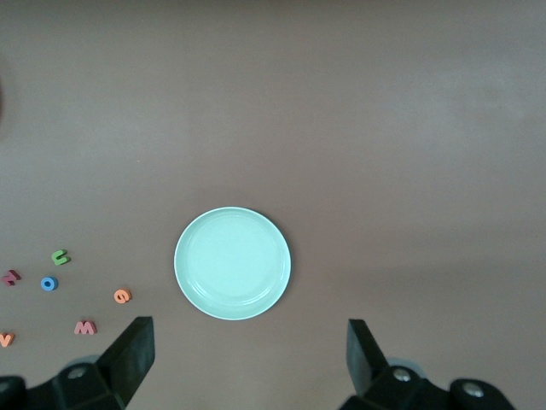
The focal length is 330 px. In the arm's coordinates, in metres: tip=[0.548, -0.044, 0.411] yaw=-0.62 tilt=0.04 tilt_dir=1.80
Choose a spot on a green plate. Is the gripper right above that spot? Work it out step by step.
Green plate: pixel (233, 264)
Where the gripper would land: (273, 219)
Gap right in the picture ≈ -0.071 m
Gap up in the picture ≈ -0.079 m
Picture right, in the arm's axes = (cos(yaw), sin(yaw)) = (cos(-0.62), sin(-0.62)) = (0.814, -0.581)
Picture up, in the arm's axes = (-sin(yaw), cos(yaw)) = (0.581, 0.814)
Move = gap right · picture right + gap up · picture up = -0.071 · (0.814, -0.581) + (-0.079) · (0.581, 0.814) = (-0.104, -0.023) m
Target = tip + move = (0.548, -0.044) + (-0.104, -0.023) = (0.444, -0.067) m
Length of the move = √((-0.104)² + (-0.023)²) = 0.107 m
Lined up (within 0.02 m)? 0.107 ≥ 0.02, so no
